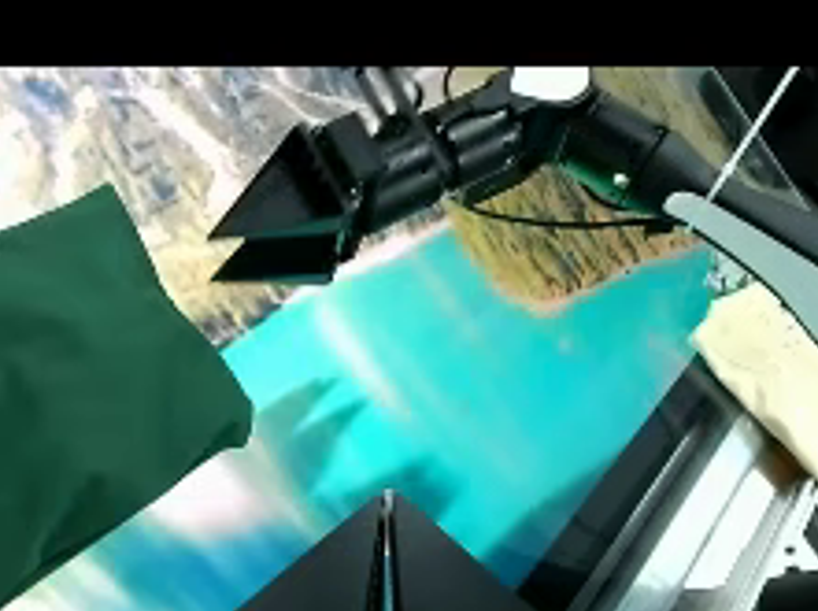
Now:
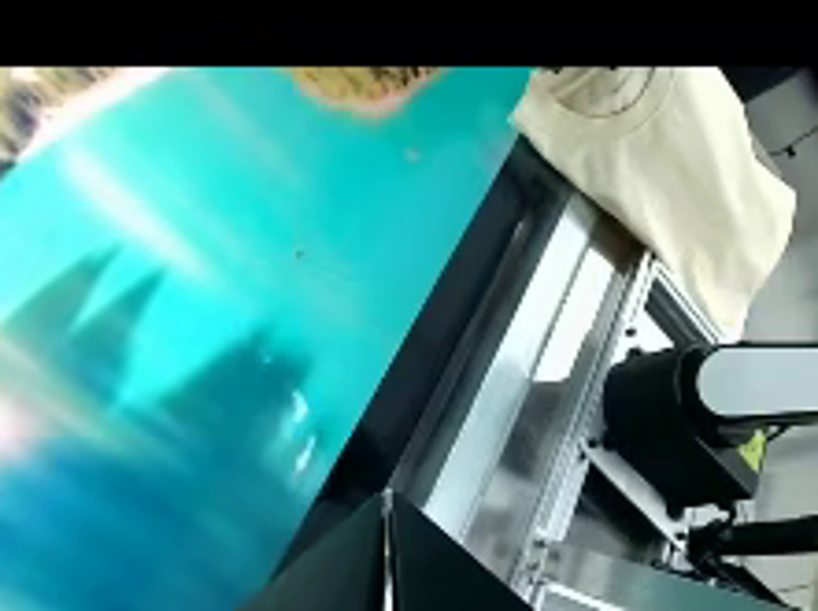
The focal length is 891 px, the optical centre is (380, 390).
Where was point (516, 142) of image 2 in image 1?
[693, 359]
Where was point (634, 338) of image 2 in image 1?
[792, 557]
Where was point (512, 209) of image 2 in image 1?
[681, 420]
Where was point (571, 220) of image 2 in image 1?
[738, 438]
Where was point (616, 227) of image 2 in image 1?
[782, 453]
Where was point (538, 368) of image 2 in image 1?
[695, 568]
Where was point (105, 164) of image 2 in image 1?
[346, 319]
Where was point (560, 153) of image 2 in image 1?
[734, 375]
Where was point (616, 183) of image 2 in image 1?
[786, 411]
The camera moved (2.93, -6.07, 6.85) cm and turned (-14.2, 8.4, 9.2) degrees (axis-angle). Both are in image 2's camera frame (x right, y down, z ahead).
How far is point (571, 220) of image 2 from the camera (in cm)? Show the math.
Match in image 1: (738, 438)
Lens distortion: small
With the camera's turn undone = (738, 438) rotated by (14.2, -8.4, -9.2) degrees = (586, 172)
Disparity in y = 172 - 220 = -48 px
Pixels from centre = 172 - 390 = -218 px
Depth = (focal length * move down - pixels from centre * move ahead) / disparity = (891 * (-6.07) - (-218) * 6.85) / (-48) = (-5408.37 - (-1493.3)) / (-48) = -3915.07 / (-48) = 81.6 cm
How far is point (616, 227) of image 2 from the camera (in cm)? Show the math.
Match in image 1: (782, 453)
Lens distortion: small
With the camera's turn undone = (782, 453) rotated by (14.2, -8.4, -9.2) degrees = (627, 180)
Disparity in y = 180 - 227 = -47 px
Pixels from centre = 180 - 390 = -210 px
Depth = (focal length * move down - pixels from centre * move ahead) / disparity = (891 * (-6.07) - (-210) * 6.85) / (-47) = (-5408.37 - (-1438.5)) / (-47) = -3969.87 / (-47) = 84.5 cm
